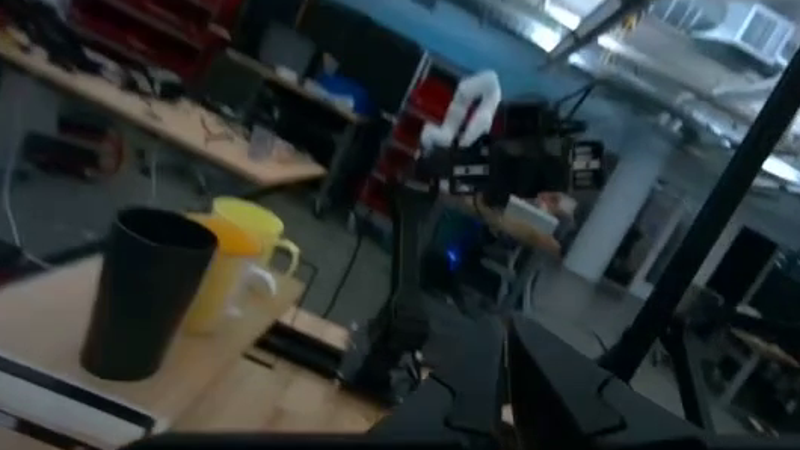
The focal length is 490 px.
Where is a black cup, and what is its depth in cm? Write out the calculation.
Pixel: (160, 246)
Edge pixels: (116, 379), (171, 213)
Span in pixels = √((171 − 116)² + (379 − 213)²) = 175 px
Actual span ≈ 13.8 cm
Depth = focal length × actual span / span in pixels = 490 × 13.8 / 175 = 38.6 cm
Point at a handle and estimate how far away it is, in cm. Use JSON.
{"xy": [286, 245], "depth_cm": 61.3}
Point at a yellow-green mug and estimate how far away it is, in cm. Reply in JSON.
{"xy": [228, 206], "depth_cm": 58.4}
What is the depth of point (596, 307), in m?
5.029
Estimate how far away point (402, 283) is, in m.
0.796
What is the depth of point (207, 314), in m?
0.481
